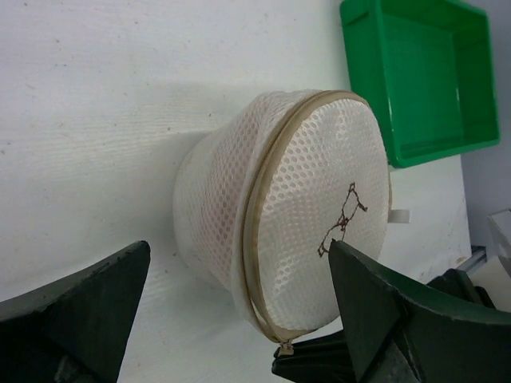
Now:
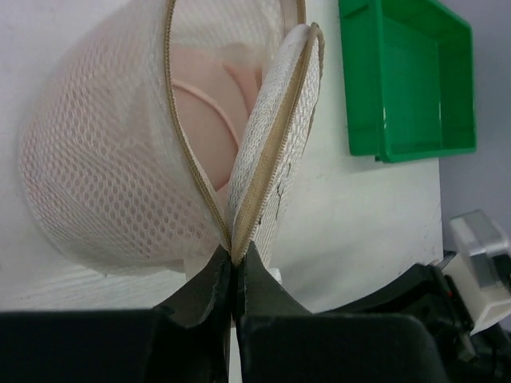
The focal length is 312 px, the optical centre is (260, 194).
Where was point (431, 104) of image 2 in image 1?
[448, 97]
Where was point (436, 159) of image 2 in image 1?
[456, 155]
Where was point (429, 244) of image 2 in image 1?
[454, 242]
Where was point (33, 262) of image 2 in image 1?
hidden
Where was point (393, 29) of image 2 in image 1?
[400, 27]
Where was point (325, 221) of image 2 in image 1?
hidden
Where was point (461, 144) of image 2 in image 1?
[483, 135]
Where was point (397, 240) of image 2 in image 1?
[417, 240]
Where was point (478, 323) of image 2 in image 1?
hidden
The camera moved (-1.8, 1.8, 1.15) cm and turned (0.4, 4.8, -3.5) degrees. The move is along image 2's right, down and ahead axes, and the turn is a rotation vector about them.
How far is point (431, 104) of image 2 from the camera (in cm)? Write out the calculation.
In image 1: (448, 97)
Lens distortion: small
Corrected for the turn = (448, 97) rotated by (-0.4, -4.8, 3.5) degrees = (419, 114)
Disparity in x = 419 - 431 = -12 px
Pixels from centre = 419 - 260 = 159 px
Depth = (focal length × move right - pixels from centre × move ahead) / disparity = (312 × (-1.8) - 159 × 1.15) / (-12) = (-561.6 - 182.85) / (-12) = -744.45 / (-12) = 62.0 cm
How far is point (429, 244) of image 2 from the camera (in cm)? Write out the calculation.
In image 1: (454, 242)
Lens distortion: small
Corrected for the turn = (454, 242) rotated by (-0.4, -4.8, 3.5) degrees = (417, 252)
Disparity in x = 417 - 429 = -12 px
Pixels from centre = 417 - 260 = 157 px
Depth = (focal length × move right - pixels from centre × move ahead) / disparity = (312 × (-1.8) - 157 × 1.15) / (-12) = (-561.6 - 180.55) / (-12) = -742.15 / (-12) = 61.8 cm
